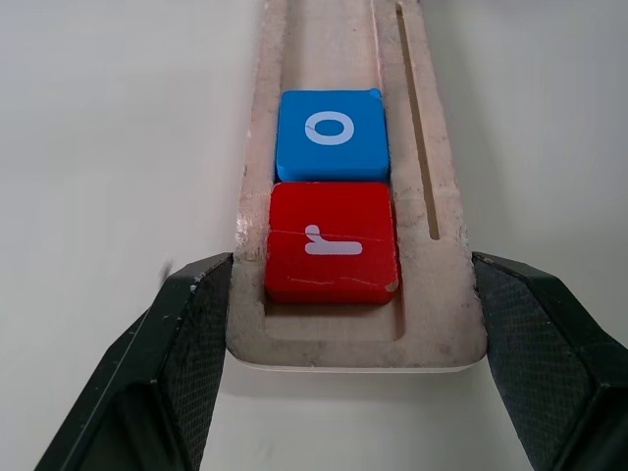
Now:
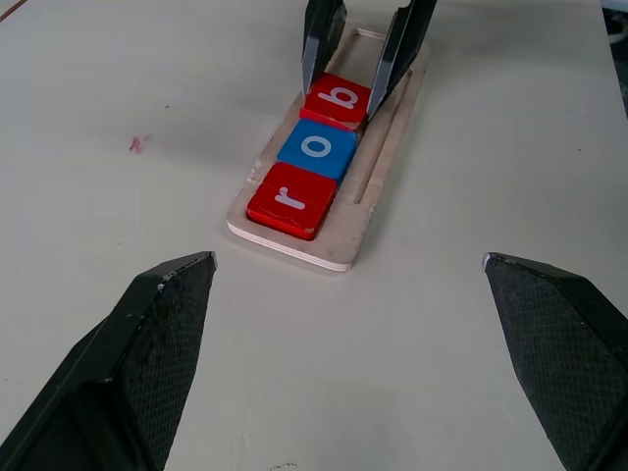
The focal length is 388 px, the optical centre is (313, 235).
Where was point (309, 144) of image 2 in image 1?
moved
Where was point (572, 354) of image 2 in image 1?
on the gripper
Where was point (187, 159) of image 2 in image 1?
out of view
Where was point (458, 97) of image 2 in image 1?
out of view
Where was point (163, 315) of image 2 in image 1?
on the gripper
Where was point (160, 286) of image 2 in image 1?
on the gripper
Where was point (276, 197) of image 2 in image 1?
moved
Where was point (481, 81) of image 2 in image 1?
out of view
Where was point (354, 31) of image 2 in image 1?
out of view
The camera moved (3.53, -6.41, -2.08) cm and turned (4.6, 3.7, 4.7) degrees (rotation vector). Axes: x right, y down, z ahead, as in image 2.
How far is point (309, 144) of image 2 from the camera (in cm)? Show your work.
Same point in image 1: it moved, so can't triangulate
Depth ≈ 19.2 cm
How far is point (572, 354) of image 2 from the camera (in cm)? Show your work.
Same point in image 1: it moves with the camera, so can't triangulate
Depth ≈ 6.9 cm
